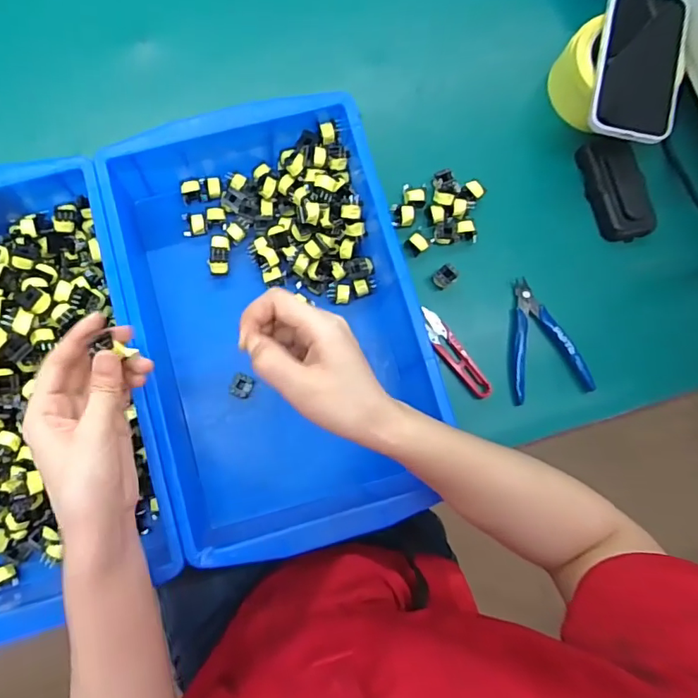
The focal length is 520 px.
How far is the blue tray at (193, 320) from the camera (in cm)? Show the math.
Edge pixels: (230, 107), (333, 542)
Physical size: about 40.9 cm
Apparent size = sqrt((333 - 230)^2 + (542 - 107)^2) = 447 px
Depth = focal length * physical size / apparent size = 520 * 40.9 / 447 = 47.6 cm
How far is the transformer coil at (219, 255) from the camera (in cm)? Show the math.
Edge pixels: (221, 234), (217, 275)
Physical size: about 4.1 cm
Apparent size = sqrt((221 - 217)^2 + (275 - 234)^2) = 41 px
Depth = focal length * physical size / apparent size = 520 * 4.1 / 41 = 52.0 cm
